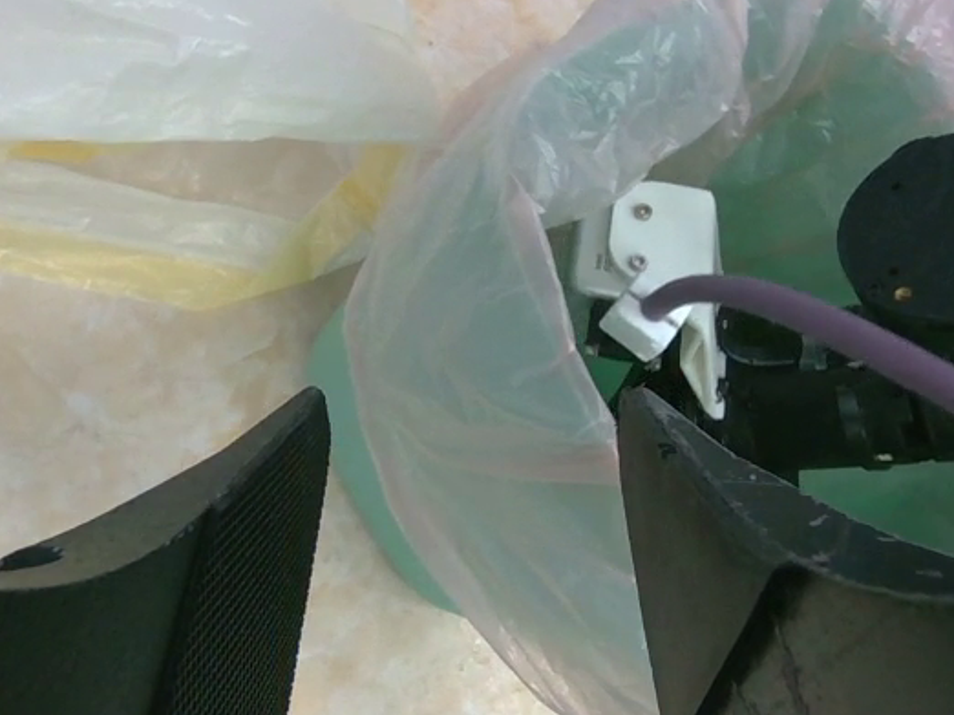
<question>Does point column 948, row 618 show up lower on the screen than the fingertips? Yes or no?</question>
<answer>Yes</answer>
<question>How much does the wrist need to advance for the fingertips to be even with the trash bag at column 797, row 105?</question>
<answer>0.167 m</answer>
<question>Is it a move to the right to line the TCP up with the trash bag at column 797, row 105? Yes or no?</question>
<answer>Yes</answer>
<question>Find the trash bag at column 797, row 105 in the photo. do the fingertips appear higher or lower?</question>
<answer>Lower</answer>
